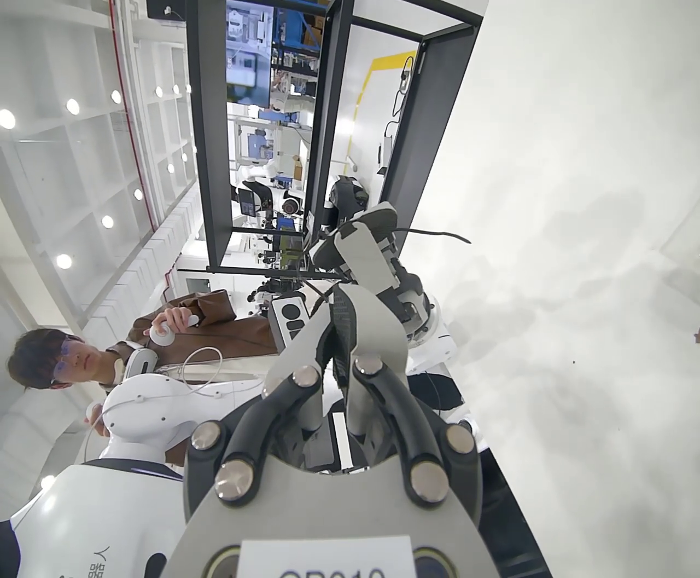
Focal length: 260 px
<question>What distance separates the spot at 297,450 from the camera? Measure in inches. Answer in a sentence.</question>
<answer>In this image, the depth of the spot at 297,450 is roughly 3.2 inches.</answer>
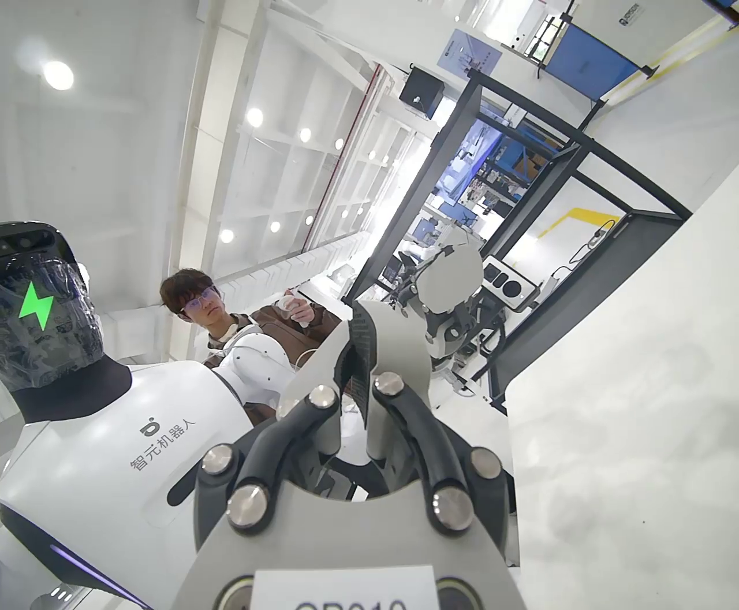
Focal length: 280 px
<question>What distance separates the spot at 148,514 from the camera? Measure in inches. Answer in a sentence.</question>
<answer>In this image, the depth of the spot at 148,514 is roughly 10.9 inches.</answer>
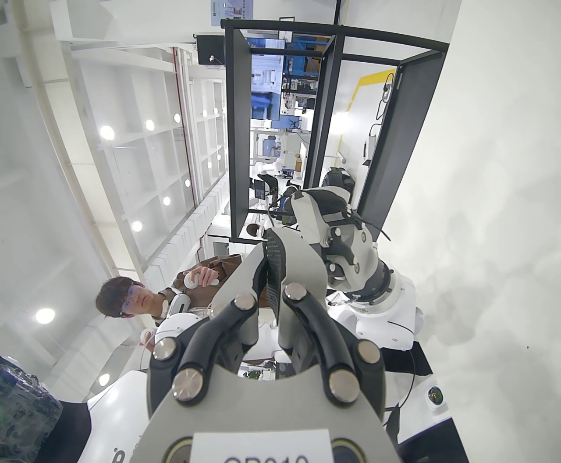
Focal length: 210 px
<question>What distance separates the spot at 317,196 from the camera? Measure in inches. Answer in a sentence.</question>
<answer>In this image, the depth of the spot at 317,196 is roughly 7.5 inches.</answer>
